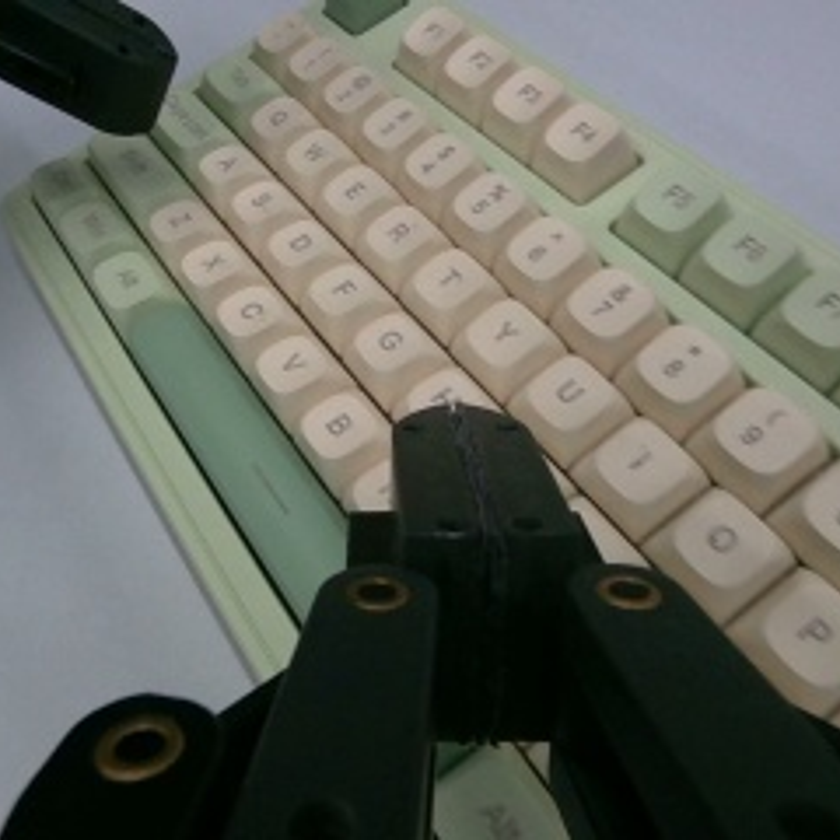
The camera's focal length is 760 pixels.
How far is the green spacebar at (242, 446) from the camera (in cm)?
15.5
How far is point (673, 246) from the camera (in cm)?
15.6
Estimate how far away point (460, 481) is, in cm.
7.9
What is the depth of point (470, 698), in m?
0.07
